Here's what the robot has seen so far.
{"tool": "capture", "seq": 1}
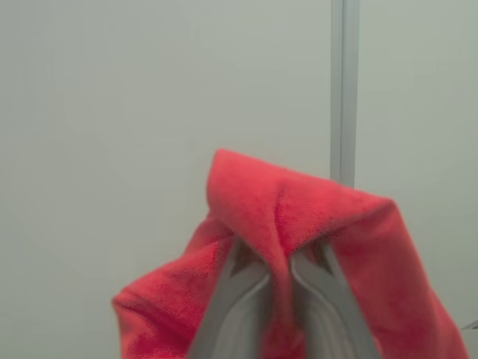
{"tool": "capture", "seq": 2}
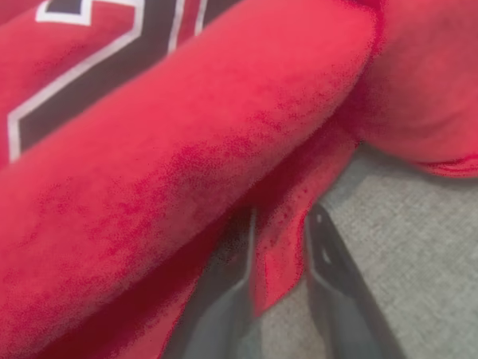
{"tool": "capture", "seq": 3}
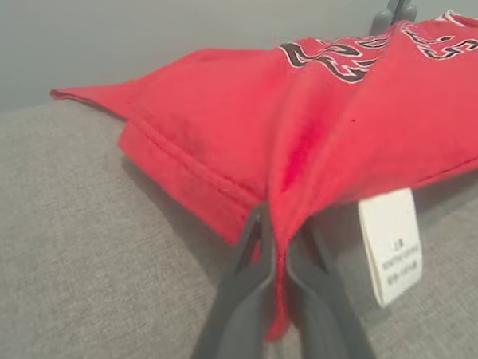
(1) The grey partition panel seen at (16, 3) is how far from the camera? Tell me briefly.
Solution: Somewhere near 39.9 cm.
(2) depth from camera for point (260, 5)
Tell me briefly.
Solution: The depth is 53.5 cm.
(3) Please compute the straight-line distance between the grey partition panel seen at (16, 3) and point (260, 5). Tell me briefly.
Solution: It's about 28.9 cm.
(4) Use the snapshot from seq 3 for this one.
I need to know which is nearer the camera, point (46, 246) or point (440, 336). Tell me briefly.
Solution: That would be point (440, 336).
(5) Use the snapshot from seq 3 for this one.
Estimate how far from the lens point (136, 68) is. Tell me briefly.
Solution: Estimated at 51.4 cm.
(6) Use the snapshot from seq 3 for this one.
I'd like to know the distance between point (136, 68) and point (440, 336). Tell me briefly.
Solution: Best guess: 46.4 cm.
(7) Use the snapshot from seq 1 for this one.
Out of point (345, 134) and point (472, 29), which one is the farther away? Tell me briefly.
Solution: I'd go with point (472, 29).
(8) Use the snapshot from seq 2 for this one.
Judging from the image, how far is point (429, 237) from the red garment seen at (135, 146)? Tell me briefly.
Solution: Straight line: 7.1 cm.
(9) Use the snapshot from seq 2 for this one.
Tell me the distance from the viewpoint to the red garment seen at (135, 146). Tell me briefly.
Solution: Its depth is about 6.7 cm.
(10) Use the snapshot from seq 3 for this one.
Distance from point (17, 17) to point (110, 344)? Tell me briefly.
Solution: roughly 37.9 cm
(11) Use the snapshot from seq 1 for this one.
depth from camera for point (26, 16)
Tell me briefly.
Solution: Maybe 43.4 cm.
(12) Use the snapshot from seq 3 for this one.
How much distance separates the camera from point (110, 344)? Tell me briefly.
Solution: I'd estimate 15.6 cm.
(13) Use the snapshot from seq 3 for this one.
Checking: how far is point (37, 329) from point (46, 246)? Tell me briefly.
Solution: I'd say 3.7 cm.
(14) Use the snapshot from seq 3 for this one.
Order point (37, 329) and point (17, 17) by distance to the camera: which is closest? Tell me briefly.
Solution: Pretty sure it's point (37, 329).
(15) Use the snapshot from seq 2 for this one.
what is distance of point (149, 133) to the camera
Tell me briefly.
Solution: Looks like 6.7 cm.
